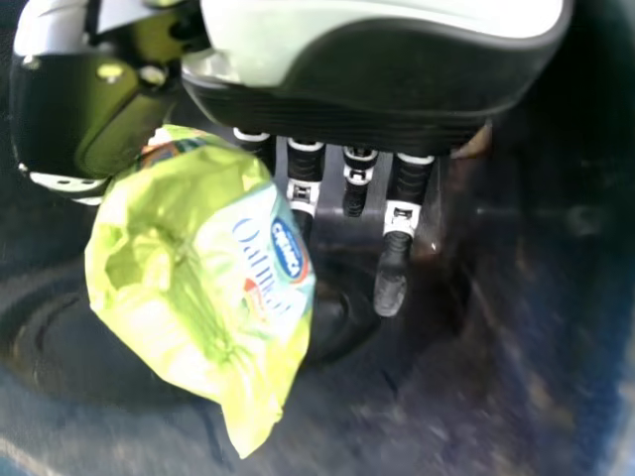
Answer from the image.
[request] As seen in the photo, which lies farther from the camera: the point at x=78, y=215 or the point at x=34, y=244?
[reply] the point at x=78, y=215
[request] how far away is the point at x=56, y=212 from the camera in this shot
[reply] 22.8 centimeters
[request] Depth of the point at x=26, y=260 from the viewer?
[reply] 20.2 centimeters
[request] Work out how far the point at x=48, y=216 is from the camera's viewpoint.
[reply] 22.1 centimeters
